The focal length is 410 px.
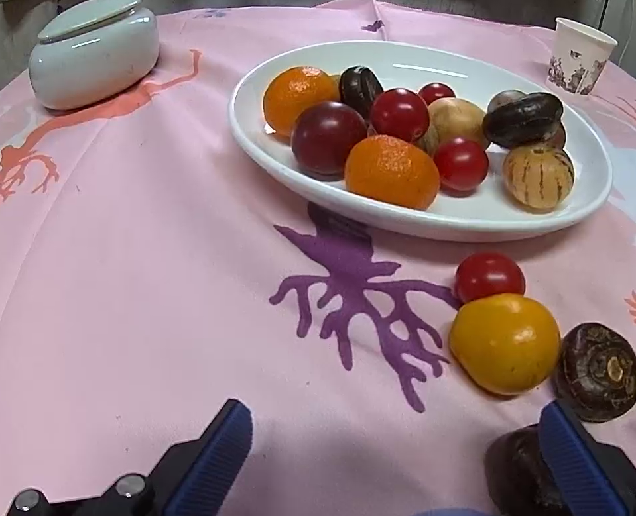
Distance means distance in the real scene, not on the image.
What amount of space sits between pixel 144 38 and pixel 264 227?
0.268m

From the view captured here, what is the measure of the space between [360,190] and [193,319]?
0.091m

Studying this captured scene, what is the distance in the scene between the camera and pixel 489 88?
31.1cm

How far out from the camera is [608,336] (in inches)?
5.35

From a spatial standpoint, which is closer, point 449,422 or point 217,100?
point 449,422

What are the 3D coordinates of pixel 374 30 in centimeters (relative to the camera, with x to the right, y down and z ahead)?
(5.3, -26.2, 41.3)

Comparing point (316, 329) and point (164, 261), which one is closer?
point (316, 329)

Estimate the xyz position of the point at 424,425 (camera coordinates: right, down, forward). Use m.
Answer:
(0.038, 0.061, 0.136)

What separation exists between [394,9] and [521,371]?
0.549 metres

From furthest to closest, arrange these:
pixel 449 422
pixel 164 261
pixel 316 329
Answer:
pixel 164 261 → pixel 316 329 → pixel 449 422

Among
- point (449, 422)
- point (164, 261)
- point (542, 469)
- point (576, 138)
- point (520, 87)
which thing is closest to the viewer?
point (542, 469)

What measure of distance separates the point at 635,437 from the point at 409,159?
162 millimetres

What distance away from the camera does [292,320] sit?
166 millimetres

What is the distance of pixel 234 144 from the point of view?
256mm

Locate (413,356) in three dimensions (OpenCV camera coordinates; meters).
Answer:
(0.037, 0.039, 0.154)

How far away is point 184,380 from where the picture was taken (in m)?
0.148

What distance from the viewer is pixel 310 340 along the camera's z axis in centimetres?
16.0

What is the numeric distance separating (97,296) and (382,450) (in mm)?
143

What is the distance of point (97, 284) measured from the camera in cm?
17.7

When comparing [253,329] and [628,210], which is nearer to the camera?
[253,329]

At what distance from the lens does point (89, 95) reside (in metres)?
0.307

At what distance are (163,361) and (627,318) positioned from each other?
0.225 m

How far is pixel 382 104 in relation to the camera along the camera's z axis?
194 millimetres
